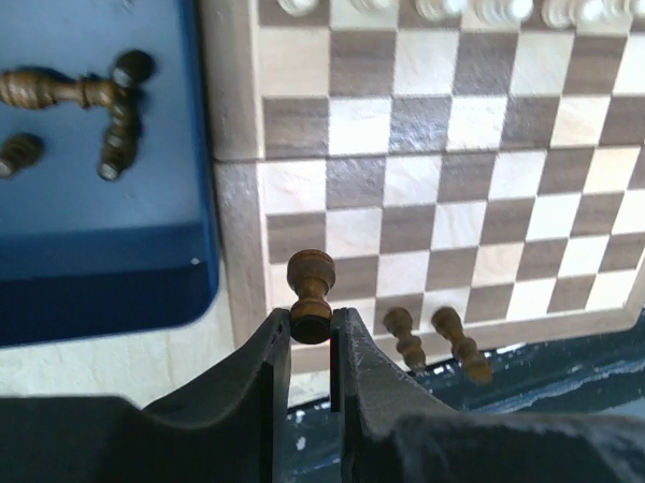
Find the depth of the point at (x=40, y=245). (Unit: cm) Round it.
~25 centimetres.

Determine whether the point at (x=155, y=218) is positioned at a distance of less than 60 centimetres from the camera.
Yes.

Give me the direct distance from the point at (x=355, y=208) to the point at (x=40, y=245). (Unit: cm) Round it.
~17 centimetres.

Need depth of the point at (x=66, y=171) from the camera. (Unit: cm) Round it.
~23 centimetres.

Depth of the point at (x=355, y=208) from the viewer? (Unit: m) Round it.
~0.24 metres.

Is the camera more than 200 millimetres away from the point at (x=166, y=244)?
Yes.

